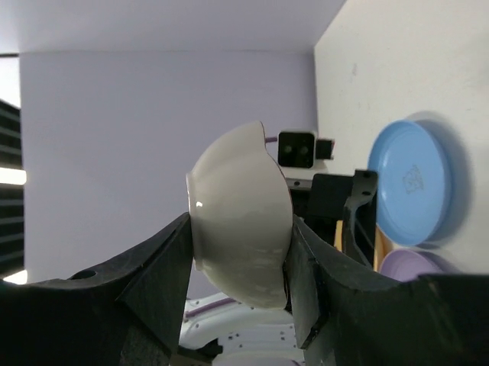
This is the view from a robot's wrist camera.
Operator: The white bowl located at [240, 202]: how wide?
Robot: Maybe 4.4 cm.
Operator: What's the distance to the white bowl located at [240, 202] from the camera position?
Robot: 13.0 cm, roughly.
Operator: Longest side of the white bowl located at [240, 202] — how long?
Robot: I'd put the white bowl located at [240, 202] at 8.5 cm.
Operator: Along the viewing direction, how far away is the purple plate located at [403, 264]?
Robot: Roughly 49.6 cm.
